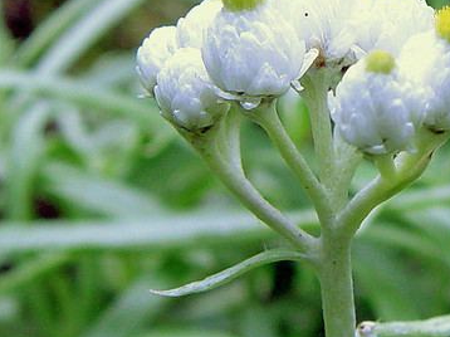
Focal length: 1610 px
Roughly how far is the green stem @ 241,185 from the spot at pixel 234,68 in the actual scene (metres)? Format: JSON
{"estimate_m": 0.009}

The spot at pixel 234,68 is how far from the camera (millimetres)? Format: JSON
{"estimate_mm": 102}

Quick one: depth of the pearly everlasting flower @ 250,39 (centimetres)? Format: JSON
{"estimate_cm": 10.1}

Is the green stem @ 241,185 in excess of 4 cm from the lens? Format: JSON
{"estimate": true}

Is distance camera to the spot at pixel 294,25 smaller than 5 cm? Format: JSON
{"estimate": false}

